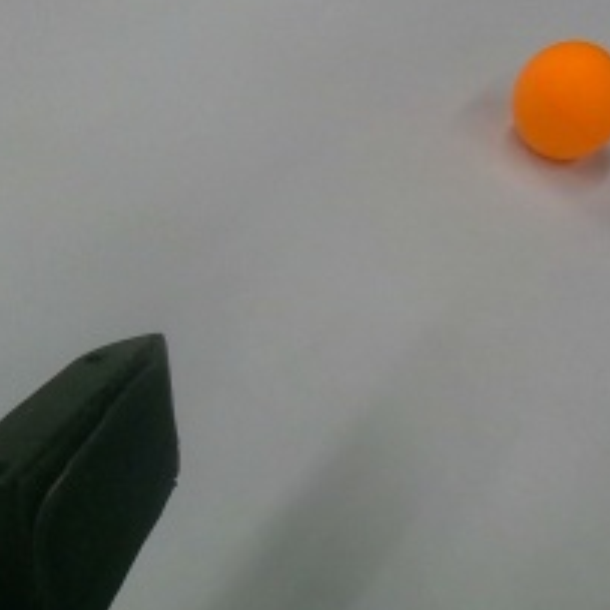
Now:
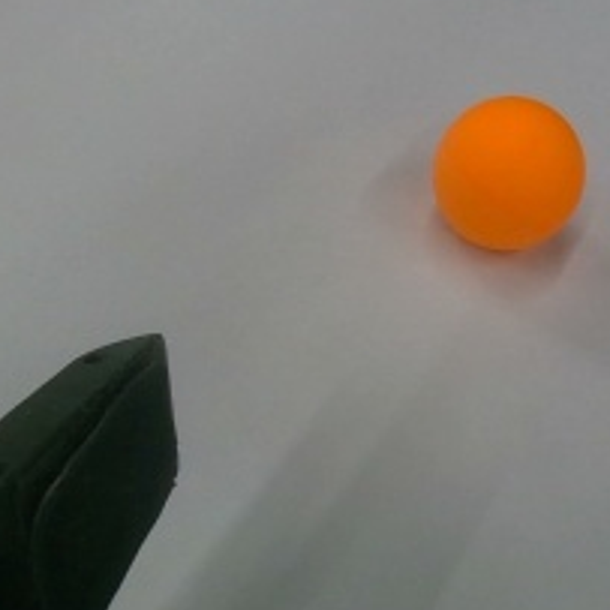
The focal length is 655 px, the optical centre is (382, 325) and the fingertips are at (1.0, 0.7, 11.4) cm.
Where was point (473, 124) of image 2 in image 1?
[546, 60]
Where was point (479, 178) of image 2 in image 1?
[549, 100]
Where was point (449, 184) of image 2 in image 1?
[524, 106]
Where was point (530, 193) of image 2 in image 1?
[587, 112]
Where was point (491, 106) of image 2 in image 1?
[561, 47]
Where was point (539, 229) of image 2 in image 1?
[592, 141]
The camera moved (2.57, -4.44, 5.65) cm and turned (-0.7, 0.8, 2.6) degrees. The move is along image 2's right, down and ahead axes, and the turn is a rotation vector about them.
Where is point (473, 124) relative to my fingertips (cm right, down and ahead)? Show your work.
Same point in image 1: (546, 60)
Lens distortion: small
Corrected for the turn = (546, 60) rotated by (0.7, -0.8, -2.6) degrees = (525, 45)
Disparity in y = 45 - 124 = -79 px
Pixels from centre = 45 - 325 = -280 px
Depth = (focal length * move down - pixels from centre * move ahead) / disparity = (655 * (-4.44) - (-280) * 5.65) / (-79) = (-2908.2 - (-1582)) / (-79) = -1326.2 / (-79) = 16.8 cm
Right of the camera = (x - centre x) * depth / focal length = (473 - 382) * 16.8 / 655 = 2.3 cm
Down from the camera = (y - centre y) * depth / focal length = (124 - 325) * 16.8 / 655 = -5.2 cm
Offset = (right, down, depth) - fingertips = (2.3, -5.2, 16.8) - (1.0, 0.7, 11.4) = (1.3, -5.9, 5.4) cm
Would closing now pinch that exact spot? no
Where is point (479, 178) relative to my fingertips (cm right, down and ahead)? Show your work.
Same point in image 1: (549, 100)
Lens distortion: small
Corrected for the turn = (549, 100) rotated by (0.7, -0.8, -2.6) degrees = (529, 85)
Disparity in y = 85 - 178 = -93 px
Pixels from centre = 85 - 325 = -240 px
Depth = (focal length * move down - pixels from centre * move ahead) / disparity = (655 * (-4.44) - (-240) * 5.65) / (-93) = (-2908.2 - (-1356)) / (-93) = -1552.2 / (-93) = 16.7 cm
Right of the camera = (x - centre x) * depth / focal length = (479 - 382) * 16.7 / 655 = 2.5 cm
Down from the camera = (y - centre y) * depth / focal length = (178 - 325) * 16.7 / 655 = -3.7 cm
Offset = (right, down, depth) - fingertips = (2.5, -3.7, 16.7) - (1.0, 0.7, 11.4) = (1.5, -4.4, 5.3) cm
Would closing now pinch that exact spot? no
